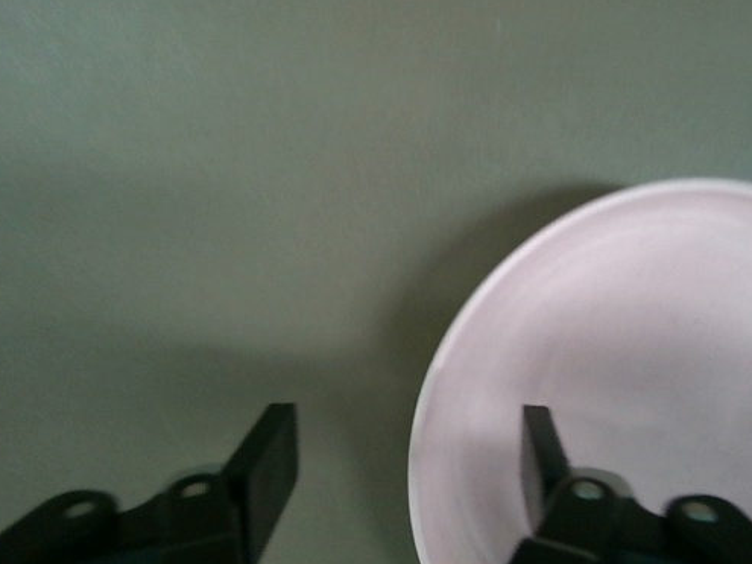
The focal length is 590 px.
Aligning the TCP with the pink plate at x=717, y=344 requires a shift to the right.
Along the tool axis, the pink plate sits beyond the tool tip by 7 cm.
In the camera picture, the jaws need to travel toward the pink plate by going up.
